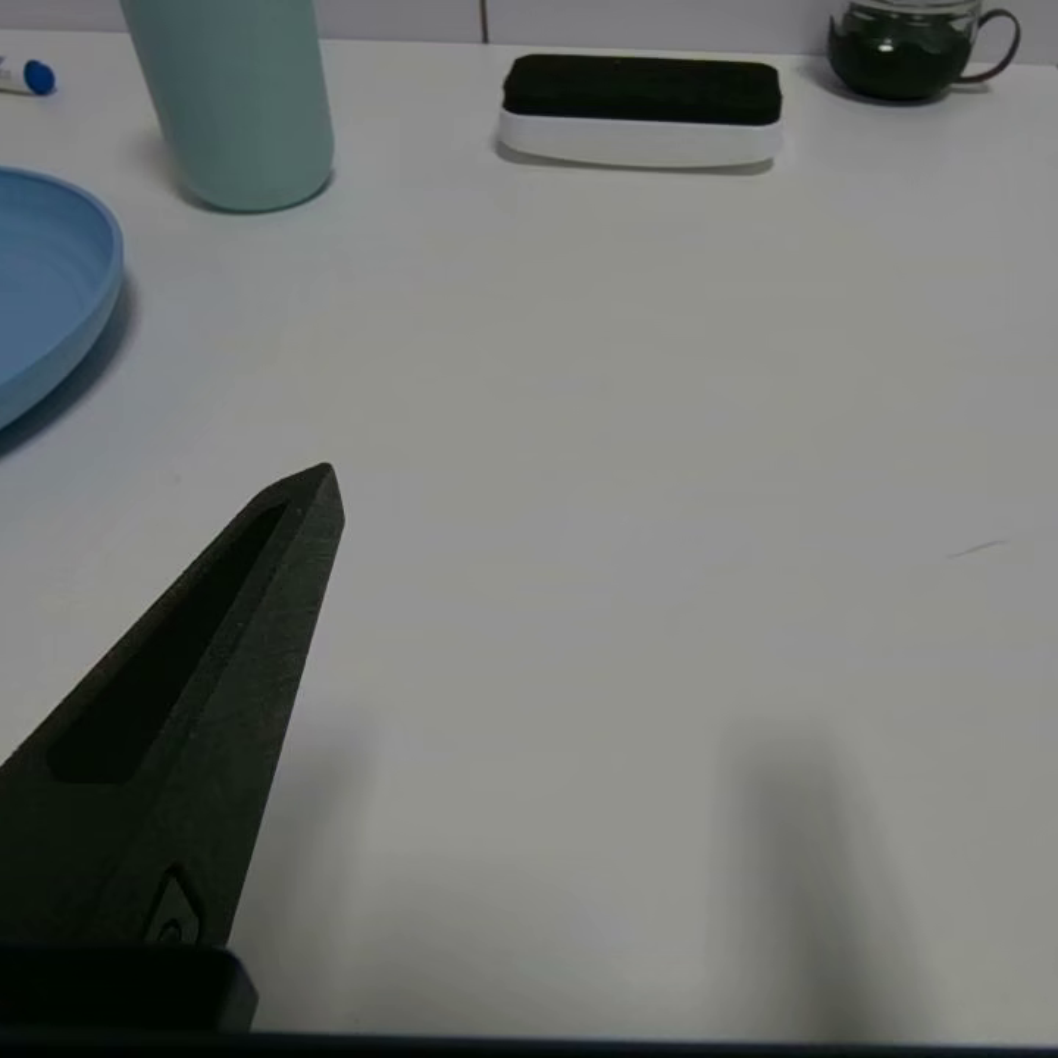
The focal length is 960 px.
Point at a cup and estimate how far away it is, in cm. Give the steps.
Pixel: (229, 56)
Opposite edges: (157, 111), (324, 86)
Span in the image = √((324 - 157)² + (111 - 86)²) = 169 px
True span ≈ 6.5 cm
Depth = focal length · true span / span in the image = 960 · 6.5 / 169 = 36.9 cm
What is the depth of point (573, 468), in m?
0.283
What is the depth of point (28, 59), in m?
0.482
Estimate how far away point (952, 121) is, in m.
0.491
